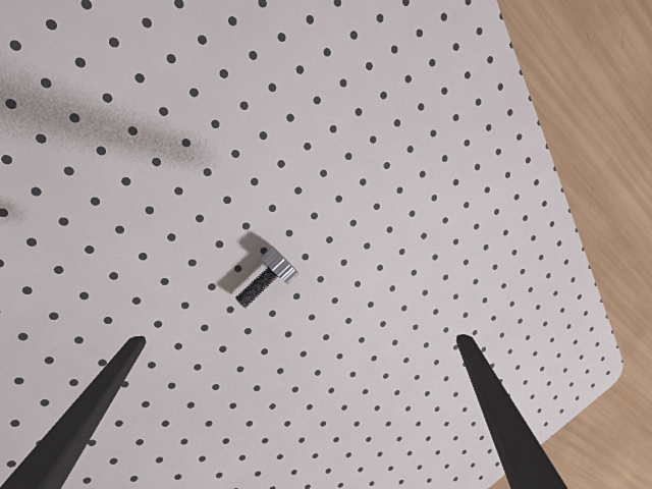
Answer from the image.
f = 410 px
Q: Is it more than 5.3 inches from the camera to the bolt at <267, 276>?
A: Yes.
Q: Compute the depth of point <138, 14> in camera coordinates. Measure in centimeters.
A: 16.8 centimeters.
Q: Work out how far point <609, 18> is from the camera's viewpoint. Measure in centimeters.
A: 23.6 centimeters.
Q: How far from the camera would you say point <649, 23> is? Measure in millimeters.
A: 245 millimeters.
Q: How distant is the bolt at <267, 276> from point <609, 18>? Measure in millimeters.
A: 245 millimeters.
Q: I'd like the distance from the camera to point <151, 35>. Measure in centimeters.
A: 17.1 centimeters.
